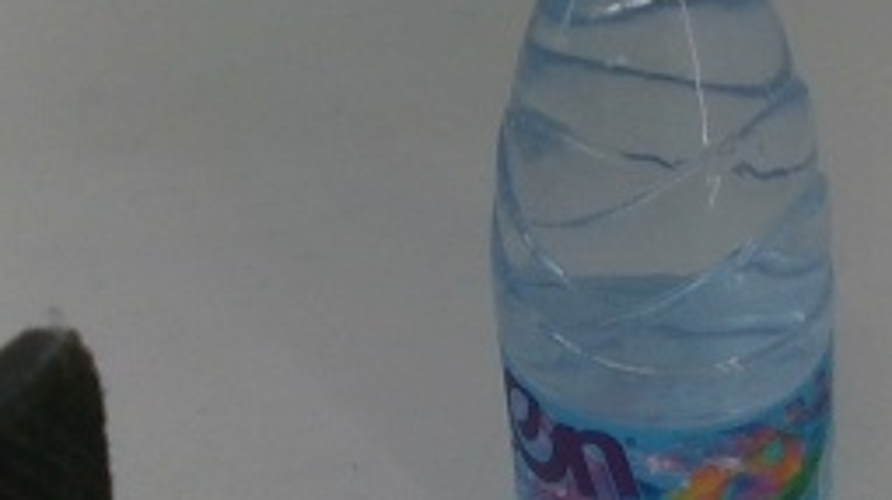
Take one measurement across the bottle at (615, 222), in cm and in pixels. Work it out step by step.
Physical size ≈ 6.0 cm
Opposite edges: (494, 222), (827, 222)
Size in the image = 827 - 494 = 333 px
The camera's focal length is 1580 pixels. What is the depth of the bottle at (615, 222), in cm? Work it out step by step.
Depth = focal length × physical size / size in the image = 1580 × 6.0 / 333 = 28.5 cm
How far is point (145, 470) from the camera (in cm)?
37.0
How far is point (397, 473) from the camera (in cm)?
36.6
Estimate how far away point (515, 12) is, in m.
0.567
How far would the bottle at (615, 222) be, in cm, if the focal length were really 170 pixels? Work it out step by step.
Depth = focal length × physical size / size in the image = 170 × 6.0 / 333 = 3.1 cm
